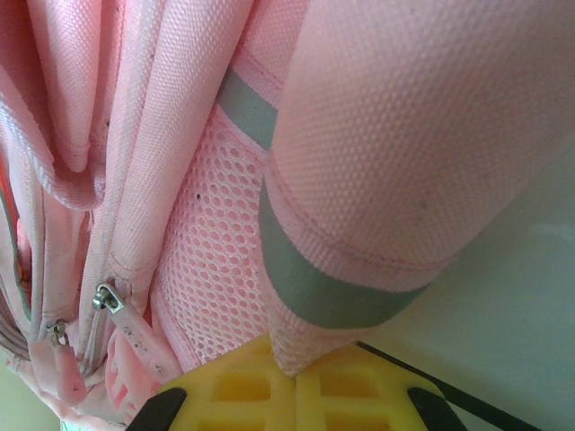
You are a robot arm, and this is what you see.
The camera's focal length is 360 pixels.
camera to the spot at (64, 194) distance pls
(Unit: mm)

The camera is 107 mm from the spot at (64, 194).

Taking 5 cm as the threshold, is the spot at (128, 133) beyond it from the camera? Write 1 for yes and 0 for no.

1

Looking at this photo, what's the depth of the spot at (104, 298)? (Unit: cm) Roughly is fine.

It's 12 cm away.

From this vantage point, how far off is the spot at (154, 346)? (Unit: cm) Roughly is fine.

11 cm.

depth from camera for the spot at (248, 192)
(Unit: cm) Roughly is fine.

The spot at (248, 192) sits about 9 cm away.

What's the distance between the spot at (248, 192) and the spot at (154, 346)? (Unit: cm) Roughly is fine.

Estimated: 6 cm.

